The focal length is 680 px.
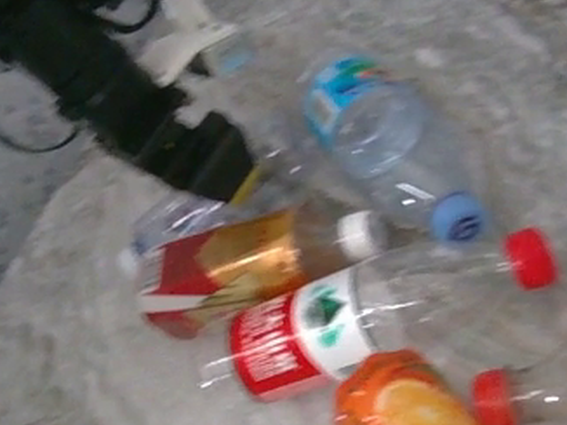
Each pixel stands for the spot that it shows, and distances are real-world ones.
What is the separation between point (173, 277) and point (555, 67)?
0.977ft

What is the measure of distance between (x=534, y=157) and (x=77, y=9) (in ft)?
0.978

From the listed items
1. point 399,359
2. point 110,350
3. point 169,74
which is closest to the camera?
point 399,359

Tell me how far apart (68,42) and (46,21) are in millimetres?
17

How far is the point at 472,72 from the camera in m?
0.508

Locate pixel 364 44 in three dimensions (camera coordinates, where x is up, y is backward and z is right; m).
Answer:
(0.144, -0.600, 0.069)

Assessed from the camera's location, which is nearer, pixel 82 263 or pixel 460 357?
pixel 460 357

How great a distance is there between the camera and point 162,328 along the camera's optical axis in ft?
1.623

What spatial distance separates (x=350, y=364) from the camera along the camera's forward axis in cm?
38.3

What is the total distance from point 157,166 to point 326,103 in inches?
4.82

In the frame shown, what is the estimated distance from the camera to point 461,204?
39.1 cm

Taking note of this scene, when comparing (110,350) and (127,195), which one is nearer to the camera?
(110,350)

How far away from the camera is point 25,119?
82.4cm

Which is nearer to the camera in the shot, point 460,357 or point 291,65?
point 460,357

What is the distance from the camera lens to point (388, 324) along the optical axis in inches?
14.76

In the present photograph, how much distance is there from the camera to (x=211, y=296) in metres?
0.462

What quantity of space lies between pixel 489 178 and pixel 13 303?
523 millimetres

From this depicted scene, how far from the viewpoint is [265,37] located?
2.307ft

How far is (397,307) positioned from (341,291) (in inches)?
1.27

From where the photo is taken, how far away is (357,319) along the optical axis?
37.4 centimetres

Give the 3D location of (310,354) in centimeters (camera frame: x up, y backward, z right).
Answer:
(-8.2, -38.7, 1.5)

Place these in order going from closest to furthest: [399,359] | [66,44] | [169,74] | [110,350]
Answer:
[399,359] < [66,44] < [169,74] < [110,350]

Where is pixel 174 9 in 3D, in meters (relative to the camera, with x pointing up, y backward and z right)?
(0.149, -0.511, -0.080)
